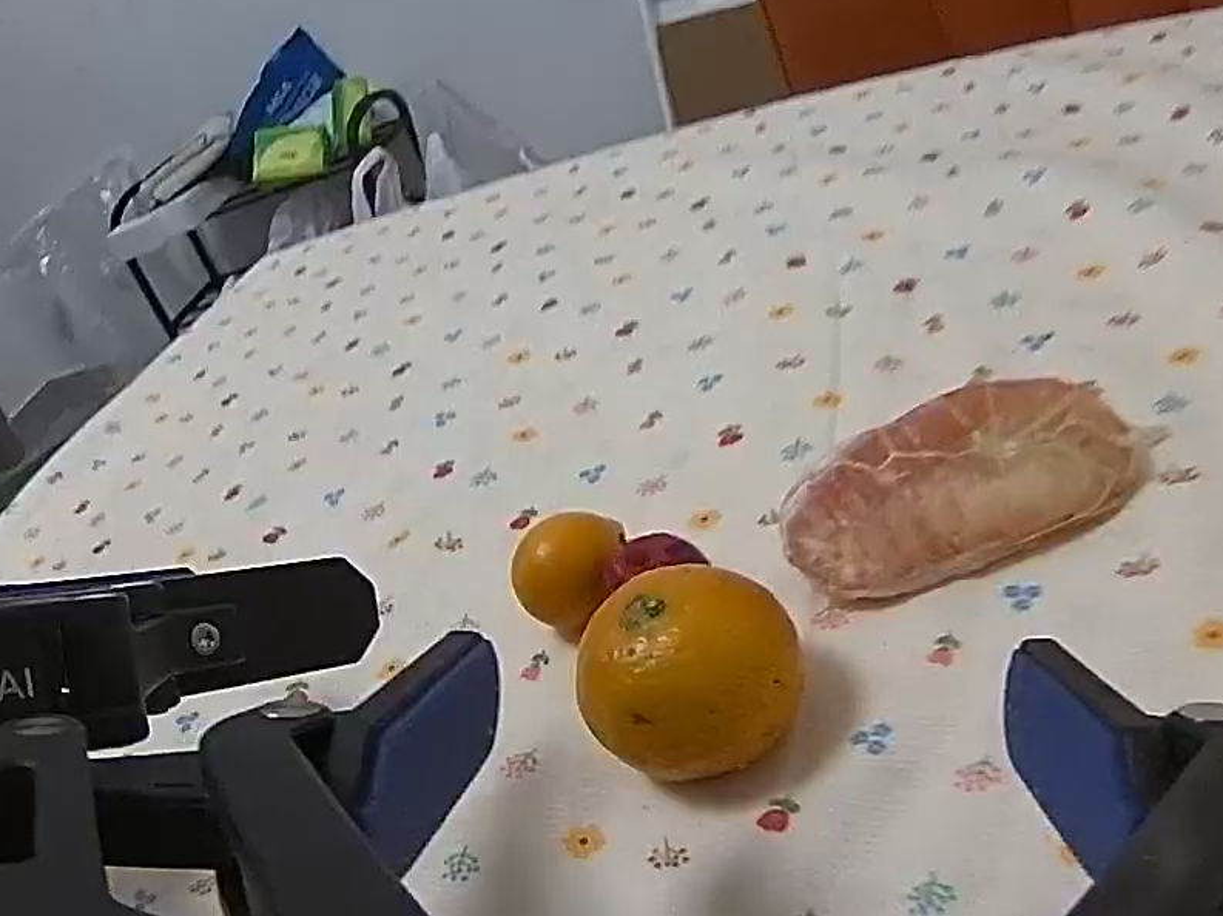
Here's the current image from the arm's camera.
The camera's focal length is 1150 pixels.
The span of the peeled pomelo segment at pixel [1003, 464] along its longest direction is 7 centimeters.
